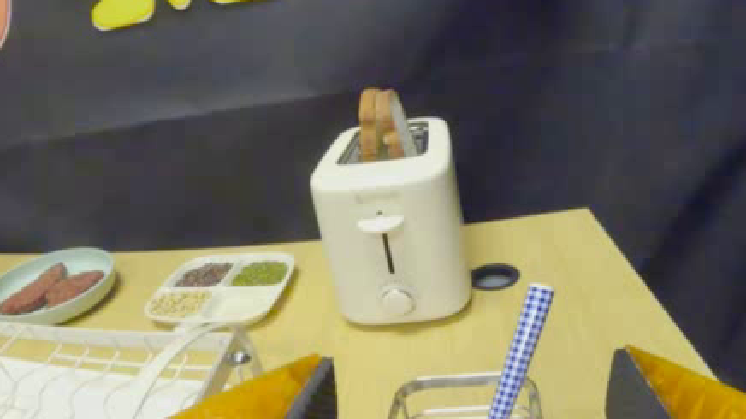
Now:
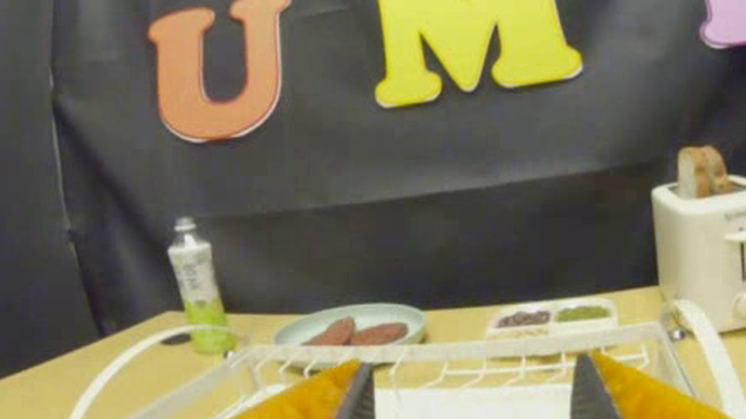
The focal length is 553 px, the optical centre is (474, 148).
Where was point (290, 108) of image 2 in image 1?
[19, 38]
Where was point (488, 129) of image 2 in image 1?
[202, 51]
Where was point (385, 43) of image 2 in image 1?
out of view
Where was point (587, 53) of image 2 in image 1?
out of view
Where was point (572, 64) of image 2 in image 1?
out of view
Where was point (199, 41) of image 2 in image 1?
out of view
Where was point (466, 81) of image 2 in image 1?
out of view
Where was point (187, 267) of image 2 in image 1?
out of view
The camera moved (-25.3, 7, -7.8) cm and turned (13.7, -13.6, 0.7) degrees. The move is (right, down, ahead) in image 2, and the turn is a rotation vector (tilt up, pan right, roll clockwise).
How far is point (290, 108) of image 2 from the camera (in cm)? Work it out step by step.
Match in image 1: (19, 38)
Lens distortion: too large to triangulate
Depth by eye ≈ 91.3 cm
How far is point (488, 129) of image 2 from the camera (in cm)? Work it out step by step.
Match in image 1: (202, 51)
Lens distortion: too large to triangulate
Depth by eye ≈ 89.3 cm
